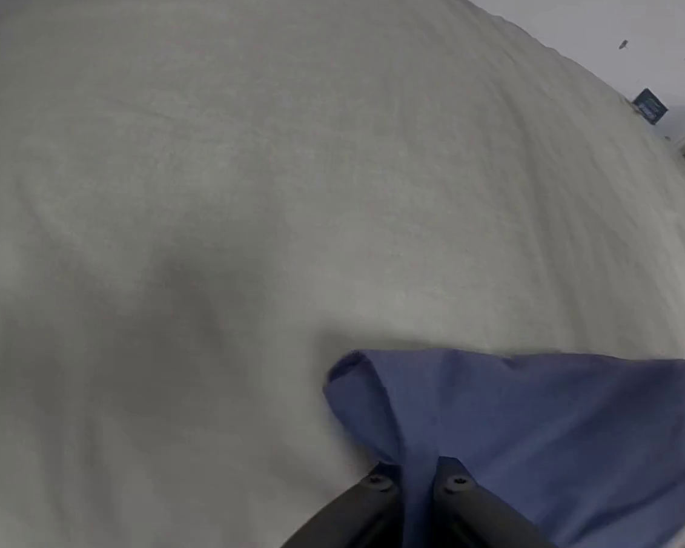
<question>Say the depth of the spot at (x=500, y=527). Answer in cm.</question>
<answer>Roughly 5.6 centimeters</answer>
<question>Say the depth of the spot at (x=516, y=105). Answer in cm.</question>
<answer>Roughly 31.7 centimeters</answer>
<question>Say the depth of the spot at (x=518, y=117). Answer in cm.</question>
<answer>Roughly 29.9 centimeters</answer>
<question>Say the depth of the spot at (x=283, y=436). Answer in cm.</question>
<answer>Roughly 11.0 centimeters</answer>
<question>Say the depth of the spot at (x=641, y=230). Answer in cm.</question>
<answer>Roughly 29.7 centimeters</answer>
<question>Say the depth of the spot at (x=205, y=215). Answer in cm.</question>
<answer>Roughly 14.4 centimeters</answer>
